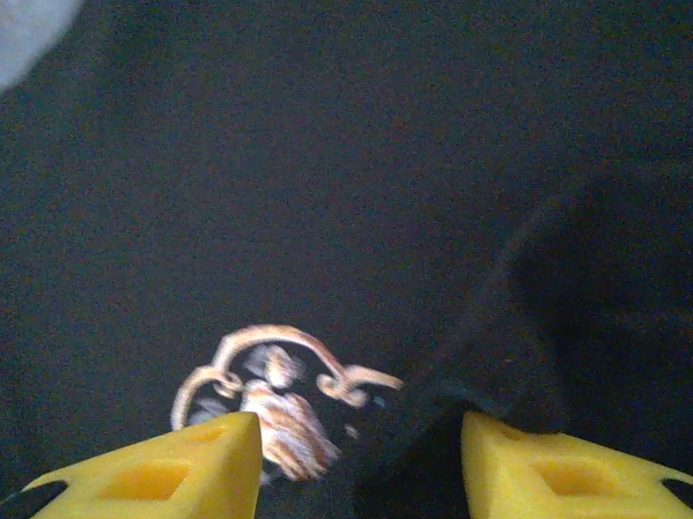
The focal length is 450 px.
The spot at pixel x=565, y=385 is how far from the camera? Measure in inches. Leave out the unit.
3.9

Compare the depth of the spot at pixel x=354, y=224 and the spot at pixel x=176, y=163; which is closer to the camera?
spot at pixel x=354, y=224

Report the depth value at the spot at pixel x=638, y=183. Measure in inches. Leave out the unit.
3.6

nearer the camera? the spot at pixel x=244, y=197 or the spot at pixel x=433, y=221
spot at pixel x=433, y=221

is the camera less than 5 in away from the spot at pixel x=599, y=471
yep

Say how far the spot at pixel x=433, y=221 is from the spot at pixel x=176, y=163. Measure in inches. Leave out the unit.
4.0

